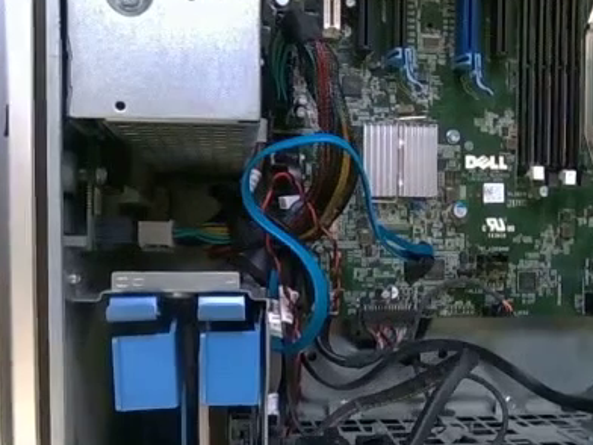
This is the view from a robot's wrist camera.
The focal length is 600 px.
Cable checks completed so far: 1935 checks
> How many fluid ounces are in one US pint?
There are 16 US fluid ounces in one US pint.
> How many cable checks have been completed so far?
So far, 1935 cable checks have been completed.
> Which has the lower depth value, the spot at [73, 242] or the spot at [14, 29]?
the spot at [73, 242]
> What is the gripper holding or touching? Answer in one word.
Nothing
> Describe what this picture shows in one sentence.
It shows the inside of an open computer case, with a green circuit board, a metal box at the top left, two blue plastic pieces at the lower left and many cables running between them.
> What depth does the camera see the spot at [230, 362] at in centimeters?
around 20.6 cm
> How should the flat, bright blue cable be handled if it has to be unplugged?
Hold it by its connector and pull gently, without tugging or sharply bending the cable itself.
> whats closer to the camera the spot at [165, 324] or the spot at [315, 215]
the spot at [165, 324]
